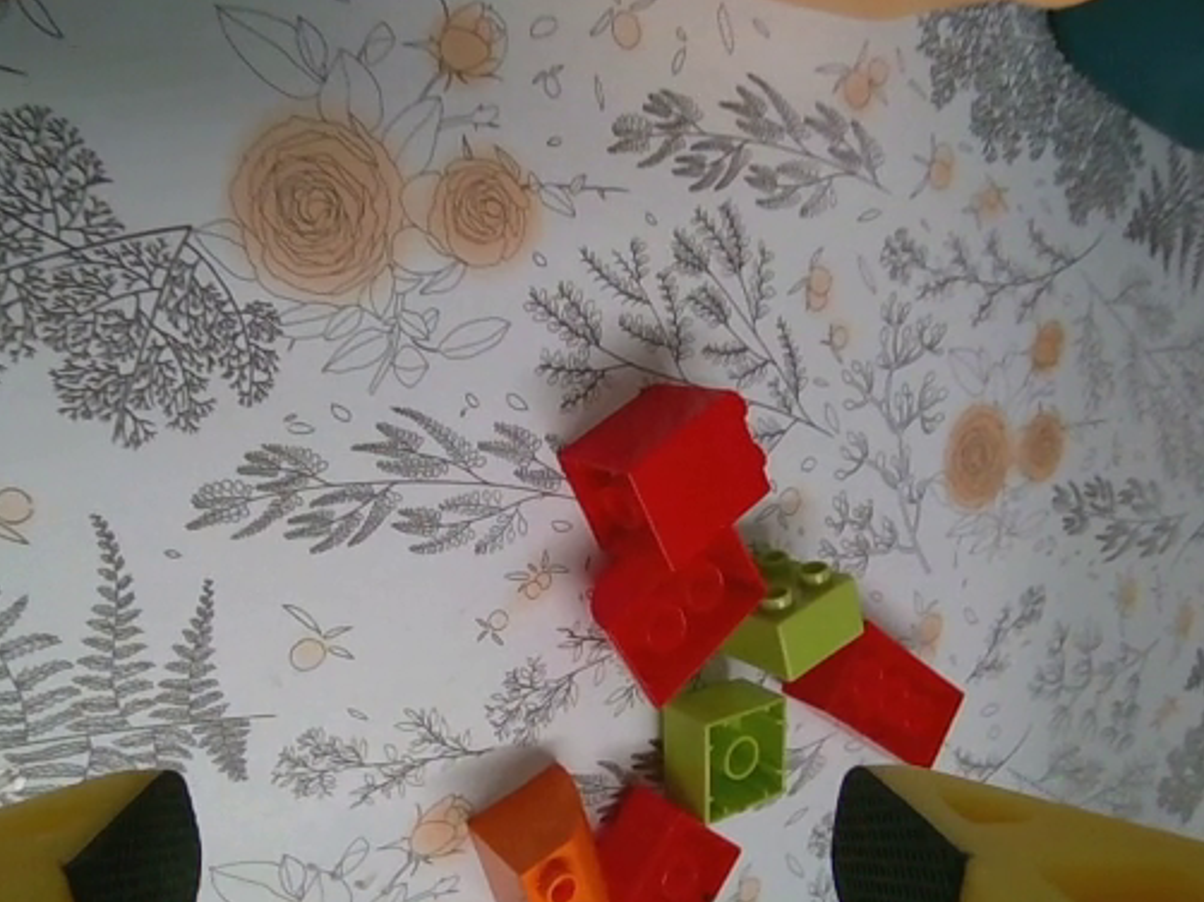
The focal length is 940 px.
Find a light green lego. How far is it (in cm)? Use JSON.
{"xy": [720, 730], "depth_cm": 27.4}
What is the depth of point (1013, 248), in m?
0.34
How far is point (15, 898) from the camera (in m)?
0.07
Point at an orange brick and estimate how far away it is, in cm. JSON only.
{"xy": [533, 840], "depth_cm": 23.8}
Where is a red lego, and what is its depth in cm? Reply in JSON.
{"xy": [869, 684], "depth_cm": 29.3}
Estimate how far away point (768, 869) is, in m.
0.32
